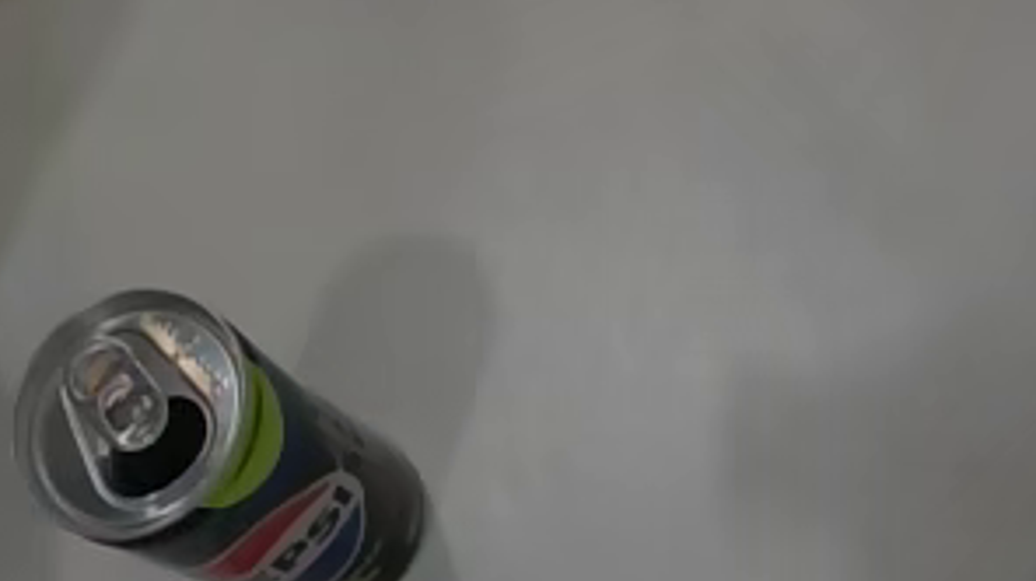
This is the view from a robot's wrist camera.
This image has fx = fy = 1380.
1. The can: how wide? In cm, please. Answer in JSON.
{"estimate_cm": 4.7}
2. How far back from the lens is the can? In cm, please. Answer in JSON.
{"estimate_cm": 26.8}
